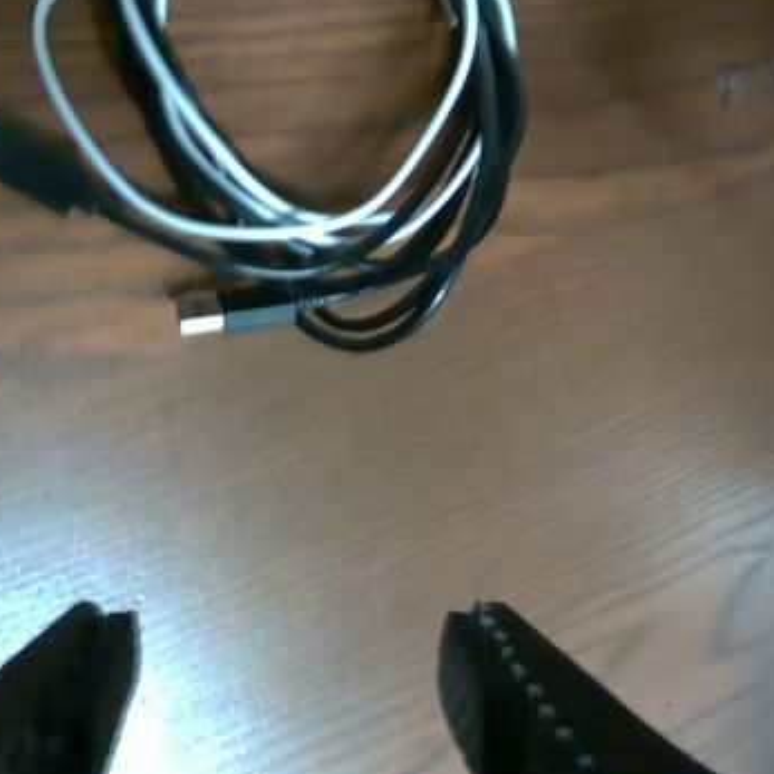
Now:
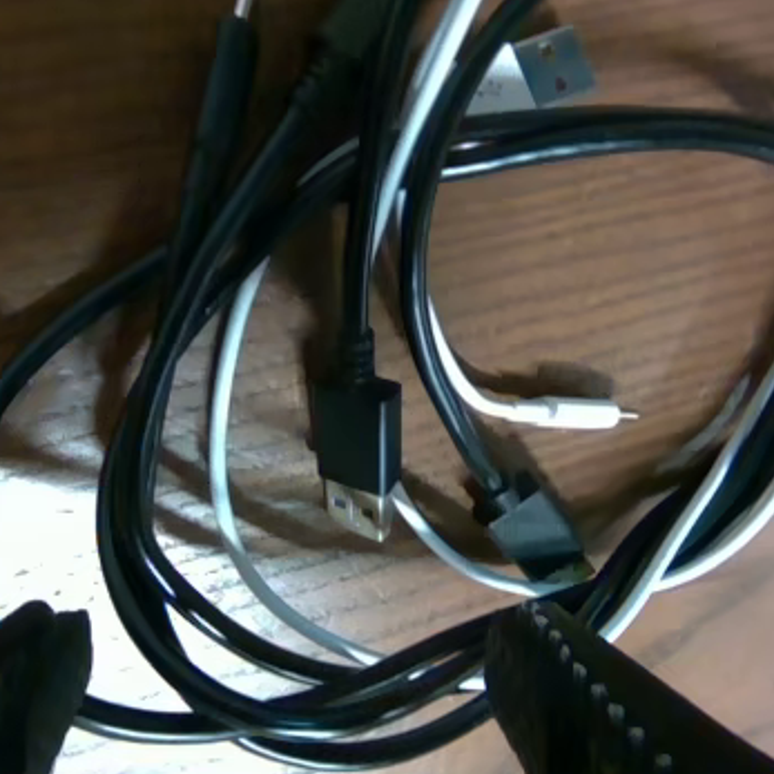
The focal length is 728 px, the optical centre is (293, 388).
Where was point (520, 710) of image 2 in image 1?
on the gripper
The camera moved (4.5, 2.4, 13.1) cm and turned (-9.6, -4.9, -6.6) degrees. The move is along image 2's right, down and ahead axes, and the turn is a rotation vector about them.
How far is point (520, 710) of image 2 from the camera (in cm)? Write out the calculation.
Match in image 1: it moves with the camera, so can't triangulate
Depth by eye ≈ 9.6 cm
